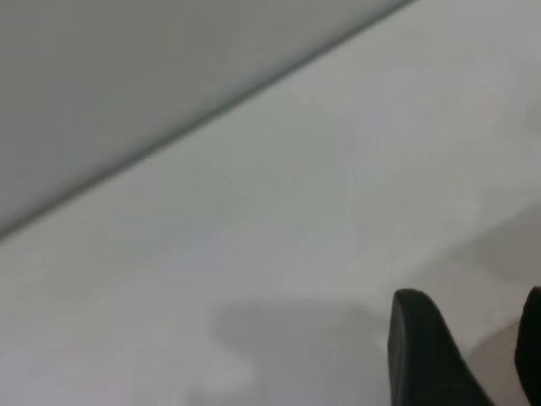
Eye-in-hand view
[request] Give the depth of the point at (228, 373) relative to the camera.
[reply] 32.4cm
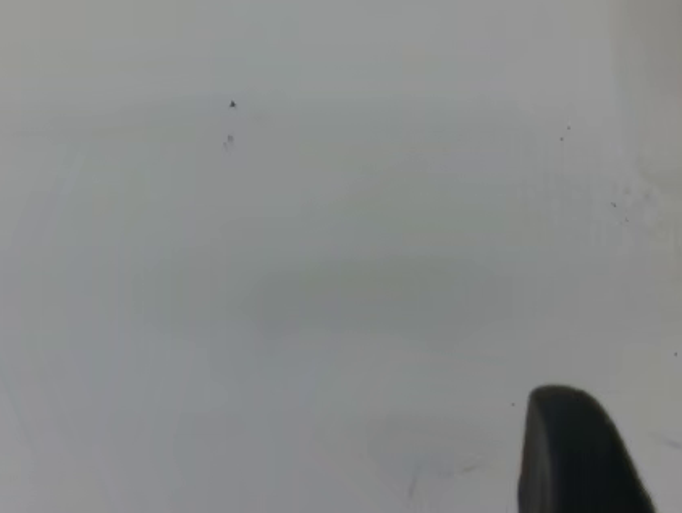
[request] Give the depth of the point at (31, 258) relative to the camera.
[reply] 47.0cm
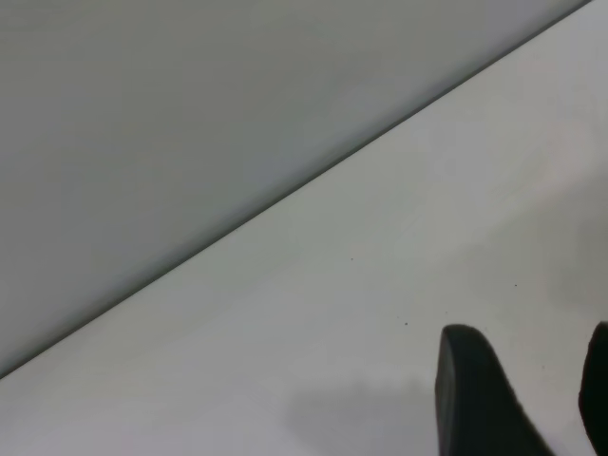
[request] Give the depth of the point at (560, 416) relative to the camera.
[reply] 34.4cm
